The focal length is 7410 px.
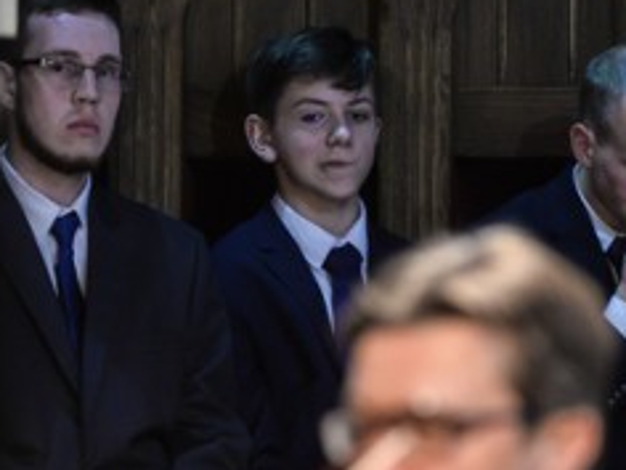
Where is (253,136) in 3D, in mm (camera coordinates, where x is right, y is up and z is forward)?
(-102, 167, 12626)

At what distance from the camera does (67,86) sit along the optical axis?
12.0 meters

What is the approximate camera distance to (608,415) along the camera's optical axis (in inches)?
480

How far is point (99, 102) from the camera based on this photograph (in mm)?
12038

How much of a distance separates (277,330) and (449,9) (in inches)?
36.7

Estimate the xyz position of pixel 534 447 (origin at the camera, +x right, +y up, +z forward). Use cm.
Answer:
(21, -20, 713)

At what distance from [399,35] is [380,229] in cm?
46

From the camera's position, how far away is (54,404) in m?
11.9

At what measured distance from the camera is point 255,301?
12.4m

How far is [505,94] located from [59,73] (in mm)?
1555

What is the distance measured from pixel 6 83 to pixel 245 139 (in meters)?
0.97

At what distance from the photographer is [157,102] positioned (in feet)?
42.2

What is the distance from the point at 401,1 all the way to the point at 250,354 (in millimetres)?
896

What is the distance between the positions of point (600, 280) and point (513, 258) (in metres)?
5.28

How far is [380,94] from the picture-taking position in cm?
1298

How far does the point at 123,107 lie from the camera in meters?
12.8

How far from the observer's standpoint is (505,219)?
1250 centimetres

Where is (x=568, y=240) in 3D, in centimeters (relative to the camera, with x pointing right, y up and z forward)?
(43, -1, 1247)
